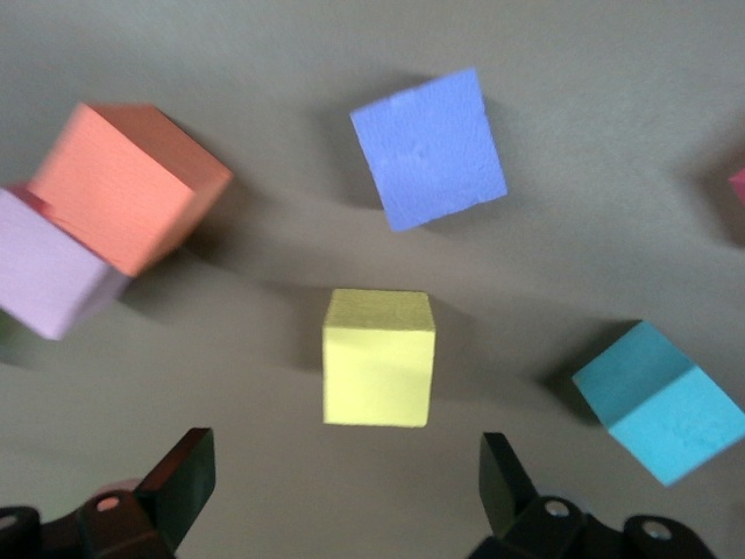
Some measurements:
> To carry something from the orange block at x=128, y=188 over to the yellow block at x=377, y=356, which direction in the camera image does the arm travel, right or left?
A. right
B. left
A. right
> Measuring horizontal pixel position from the image's left edge, is the orange block at x=128, y=188 farther from that edge than the yellow block at x=377, y=356?
A. no
B. yes
A. no
> Seen from the camera, to align the gripper with the cyan block at x=658, y=402, should I move the cyan block at x=658, y=402 right or left?
A. right
B. left
B. left
> If this shot were displayed unmirrored, unlike a selfie preview, is the purple block at x=49, y=266 on the left or right of the cyan block at x=658, y=402?
A. right
B. left
B. left
> A scan reads the image's pixels row by row starting from the top. Which does it reach first, the yellow block at x=377, y=356 or the orange block at x=128, y=188?
A. the orange block
B. the yellow block
A. the orange block
